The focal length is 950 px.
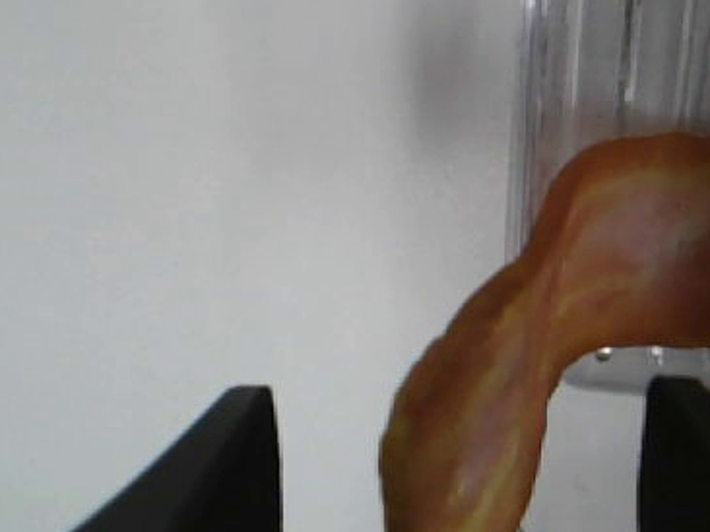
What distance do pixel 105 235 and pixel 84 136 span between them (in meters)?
0.022

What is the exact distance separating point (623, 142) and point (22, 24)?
0.119m

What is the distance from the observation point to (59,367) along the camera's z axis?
226mm

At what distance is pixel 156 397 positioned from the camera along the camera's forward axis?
0.223 meters

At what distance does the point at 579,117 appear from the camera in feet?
0.578

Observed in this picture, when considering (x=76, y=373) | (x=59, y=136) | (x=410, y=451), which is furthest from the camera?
(x=76, y=373)

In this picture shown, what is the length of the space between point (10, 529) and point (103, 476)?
0.102 feet

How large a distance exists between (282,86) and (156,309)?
0.059 metres

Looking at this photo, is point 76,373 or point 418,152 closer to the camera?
point 418,152

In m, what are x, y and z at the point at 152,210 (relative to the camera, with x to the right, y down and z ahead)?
(-0.042, -0.012, 0.204)

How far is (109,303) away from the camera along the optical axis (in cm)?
21.6

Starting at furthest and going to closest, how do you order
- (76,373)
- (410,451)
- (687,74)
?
(76,373), (687,74), (410,451)

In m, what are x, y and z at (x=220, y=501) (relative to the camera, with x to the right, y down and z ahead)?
(-0.013, 0.023, 0.097)

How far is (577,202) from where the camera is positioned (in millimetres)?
162

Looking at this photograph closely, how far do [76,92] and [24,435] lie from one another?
0.086 metres

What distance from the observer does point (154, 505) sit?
0.301ft

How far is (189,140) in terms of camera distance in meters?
0.196

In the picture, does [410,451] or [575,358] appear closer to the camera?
[410,451]

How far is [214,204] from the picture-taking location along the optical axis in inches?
7.90

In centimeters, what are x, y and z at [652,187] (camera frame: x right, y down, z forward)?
(5.5, -1.4, 17.3)

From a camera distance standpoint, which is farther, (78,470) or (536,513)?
(78,470)

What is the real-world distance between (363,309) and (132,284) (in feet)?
0.165

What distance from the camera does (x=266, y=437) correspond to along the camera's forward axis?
115mm
